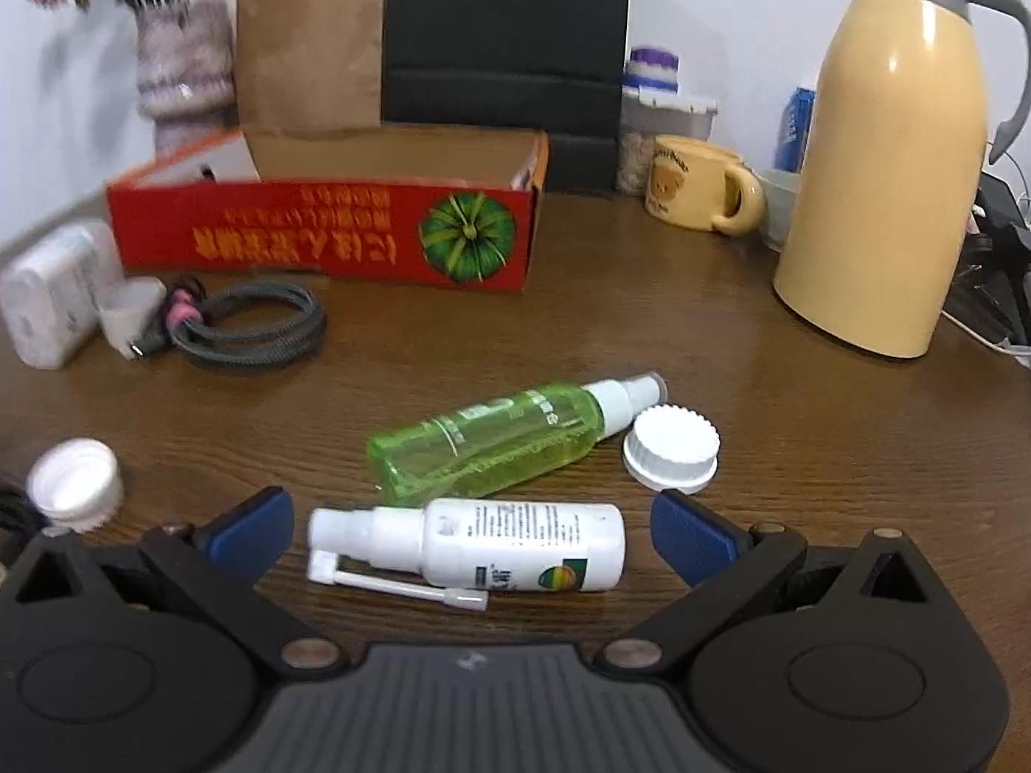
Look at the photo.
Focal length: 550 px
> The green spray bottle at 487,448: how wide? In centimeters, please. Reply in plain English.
To fit around the green spray bottle at 487,448, the fingers should spread 3.1 centimeters.
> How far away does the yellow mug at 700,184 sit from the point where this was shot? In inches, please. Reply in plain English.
The yellow mug at 700,184 has a depth from the camera of 18.5 inches.
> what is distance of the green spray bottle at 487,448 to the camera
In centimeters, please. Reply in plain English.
The distance between the lens and the green spray bottle at 487,448 is 18.4 centimeters.
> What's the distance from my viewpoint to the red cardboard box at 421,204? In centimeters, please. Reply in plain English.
Along the camera's viewing axis, the red cardboard box at 421,204 is 32.0 centimeters out.
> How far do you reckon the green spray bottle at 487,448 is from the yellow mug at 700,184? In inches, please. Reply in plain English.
Measured point to point, the green spray bottle at 487,448 and the yellow mug at 700,184 are 16.0 inches apart.
